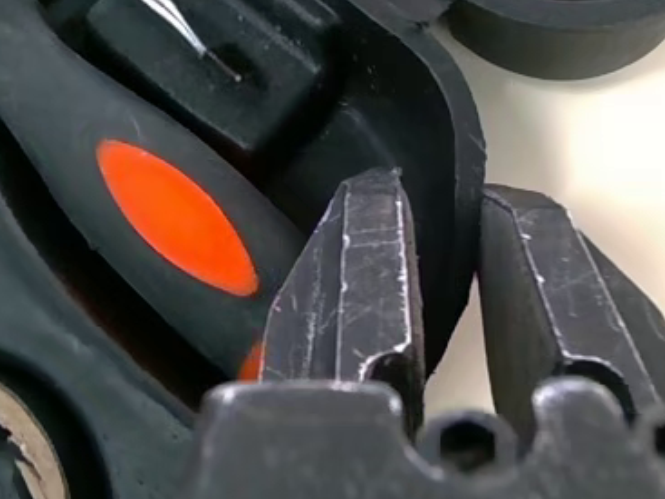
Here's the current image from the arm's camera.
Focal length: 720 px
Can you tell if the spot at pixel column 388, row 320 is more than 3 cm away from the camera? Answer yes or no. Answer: Yes
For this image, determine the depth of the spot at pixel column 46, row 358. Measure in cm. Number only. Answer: 10.6
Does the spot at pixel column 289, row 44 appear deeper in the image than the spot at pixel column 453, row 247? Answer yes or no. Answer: Yes
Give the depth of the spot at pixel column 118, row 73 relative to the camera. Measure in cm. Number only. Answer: 13.2
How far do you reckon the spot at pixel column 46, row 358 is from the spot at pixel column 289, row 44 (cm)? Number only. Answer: 6.6
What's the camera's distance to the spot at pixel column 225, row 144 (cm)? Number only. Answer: 12.5
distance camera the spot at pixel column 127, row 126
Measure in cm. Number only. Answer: 11.2
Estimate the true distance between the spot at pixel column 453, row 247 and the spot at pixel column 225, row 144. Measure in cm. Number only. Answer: 4.8
